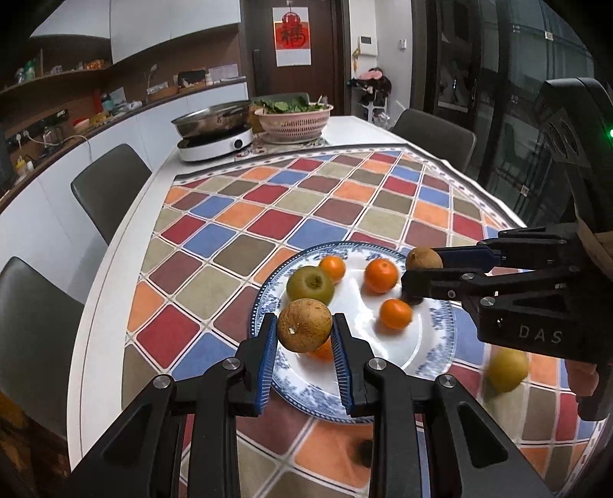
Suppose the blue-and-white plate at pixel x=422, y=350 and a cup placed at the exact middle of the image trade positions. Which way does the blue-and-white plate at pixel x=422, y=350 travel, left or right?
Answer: left
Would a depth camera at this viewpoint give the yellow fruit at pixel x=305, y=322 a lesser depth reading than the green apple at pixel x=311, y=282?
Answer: yes
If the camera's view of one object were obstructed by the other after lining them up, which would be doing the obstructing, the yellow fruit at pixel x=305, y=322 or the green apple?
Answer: the yellow fruit
